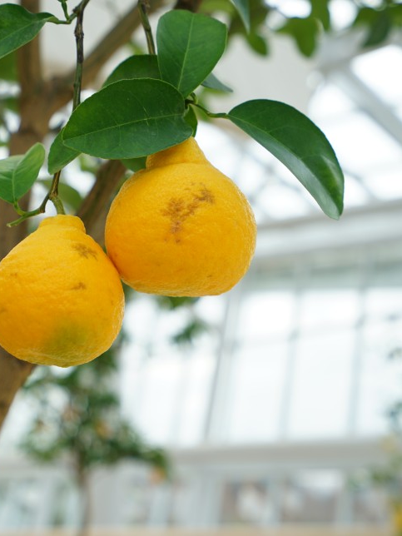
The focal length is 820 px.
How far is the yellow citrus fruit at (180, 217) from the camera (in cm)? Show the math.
Endpoints: (189, 137), (188, 297)
Real span ≈ 10.1 cm
Span in the image = √((189 − 188)² + (297 − 137)²) = 160 px
Distance = focal length × real span / span in the image = 820 × 10.1 / 160 = 51.8 cm
